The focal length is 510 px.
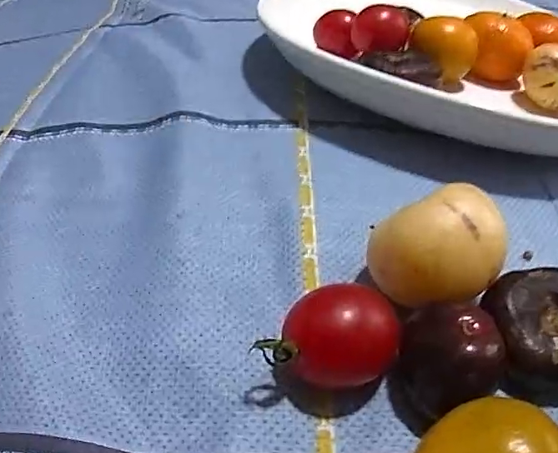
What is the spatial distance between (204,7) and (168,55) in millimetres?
107

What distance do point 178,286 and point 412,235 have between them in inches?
2.96

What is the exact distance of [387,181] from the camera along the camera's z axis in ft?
0.68

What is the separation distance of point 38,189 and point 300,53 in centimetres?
12.8

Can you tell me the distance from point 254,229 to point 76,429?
0.09 m

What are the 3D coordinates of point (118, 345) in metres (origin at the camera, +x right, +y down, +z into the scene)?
(-0.049, 0.034, 0.146)

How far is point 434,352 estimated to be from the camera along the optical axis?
11.9cm

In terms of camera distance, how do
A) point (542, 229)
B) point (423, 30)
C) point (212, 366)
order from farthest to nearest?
point (423, 30) → point (542, 229) → point (212, 366)

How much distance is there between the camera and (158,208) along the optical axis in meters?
0.19

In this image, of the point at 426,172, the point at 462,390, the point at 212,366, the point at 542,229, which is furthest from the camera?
the point at 426,172

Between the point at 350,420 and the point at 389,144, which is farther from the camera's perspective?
the point at 389,144

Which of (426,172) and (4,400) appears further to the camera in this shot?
(426,172)

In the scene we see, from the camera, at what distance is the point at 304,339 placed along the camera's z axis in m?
0.12

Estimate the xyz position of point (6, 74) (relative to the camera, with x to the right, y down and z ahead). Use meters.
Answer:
(-0.189, -0.112, 0.309)

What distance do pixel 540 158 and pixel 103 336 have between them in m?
0.21

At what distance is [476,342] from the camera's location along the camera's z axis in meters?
0.12

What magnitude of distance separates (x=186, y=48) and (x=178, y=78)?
1.97 inches

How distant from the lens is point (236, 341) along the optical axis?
146 mm

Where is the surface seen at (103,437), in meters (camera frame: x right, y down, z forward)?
(-0.048, 0.053, 0.122)

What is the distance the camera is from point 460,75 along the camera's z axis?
0.833 ft

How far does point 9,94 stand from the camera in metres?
0.28

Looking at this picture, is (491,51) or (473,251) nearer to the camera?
(473,251)

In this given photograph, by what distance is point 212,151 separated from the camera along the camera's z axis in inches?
8.71
